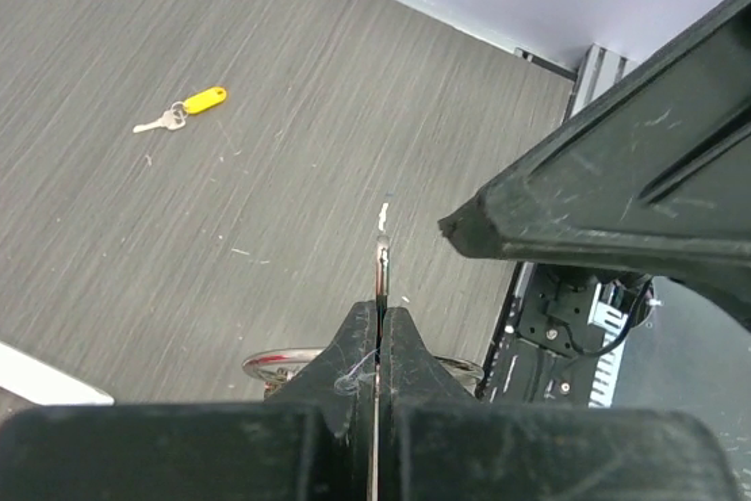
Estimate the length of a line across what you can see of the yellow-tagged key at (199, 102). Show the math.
Actual span ≈ 4.6 cm
Edge pixels: (185, 109), (224, 91)
Apparent span = √((224 - 185)² + (109 - 91)²) = 43 px
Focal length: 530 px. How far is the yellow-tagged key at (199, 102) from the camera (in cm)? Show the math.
Depth = focal length · actual span / apparent span = 530 · 4.6 / 43 = 56.7 cm
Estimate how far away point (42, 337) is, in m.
0.469
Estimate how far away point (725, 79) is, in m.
0.116
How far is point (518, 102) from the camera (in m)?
0.643
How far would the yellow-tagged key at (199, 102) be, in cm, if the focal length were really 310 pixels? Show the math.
Depth = focal length · actual span / apparent span = 310 · 4.6 / 43 = 33.2 cm
